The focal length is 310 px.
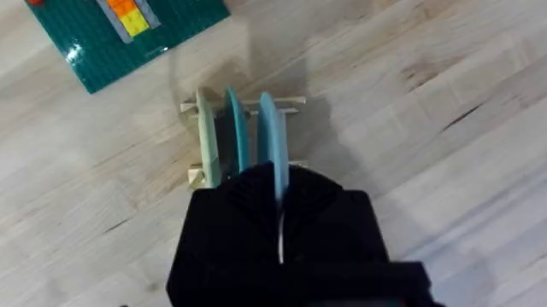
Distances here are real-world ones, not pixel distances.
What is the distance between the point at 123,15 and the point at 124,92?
0.315 ft

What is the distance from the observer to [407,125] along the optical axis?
351mm

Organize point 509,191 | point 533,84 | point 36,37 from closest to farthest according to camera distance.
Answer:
1. point 36,37
2. point 533,84
3. point 509,191

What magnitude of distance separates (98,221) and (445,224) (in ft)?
1.319

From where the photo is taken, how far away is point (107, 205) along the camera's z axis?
33.6 centimetres

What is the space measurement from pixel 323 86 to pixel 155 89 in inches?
6.83

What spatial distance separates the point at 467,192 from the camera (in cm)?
37.6

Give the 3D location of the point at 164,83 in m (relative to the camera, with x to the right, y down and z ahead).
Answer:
(-0.114, -0.066, 0.317)

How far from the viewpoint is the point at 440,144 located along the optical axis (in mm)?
360

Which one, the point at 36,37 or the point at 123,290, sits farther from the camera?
the point at 123,290

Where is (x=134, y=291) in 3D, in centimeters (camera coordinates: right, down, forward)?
(-16.4, 16.4, 35.9)

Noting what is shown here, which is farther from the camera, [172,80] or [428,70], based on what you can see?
[428,70]

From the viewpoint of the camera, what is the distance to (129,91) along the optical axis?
12.38 inches

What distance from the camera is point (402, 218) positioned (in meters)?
0.375

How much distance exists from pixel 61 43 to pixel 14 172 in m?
0.142

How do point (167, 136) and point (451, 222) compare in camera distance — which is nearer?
point (167, 136)

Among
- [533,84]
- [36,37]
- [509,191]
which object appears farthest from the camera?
[509,191]

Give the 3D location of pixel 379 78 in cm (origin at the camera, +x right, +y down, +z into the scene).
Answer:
(11.0, -7.7, 33.7)

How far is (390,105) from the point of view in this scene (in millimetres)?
344

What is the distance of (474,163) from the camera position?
1.210 ft

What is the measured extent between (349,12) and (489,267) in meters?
0.363

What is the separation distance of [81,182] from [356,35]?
0.327 m

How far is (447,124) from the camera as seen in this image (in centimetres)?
35.5
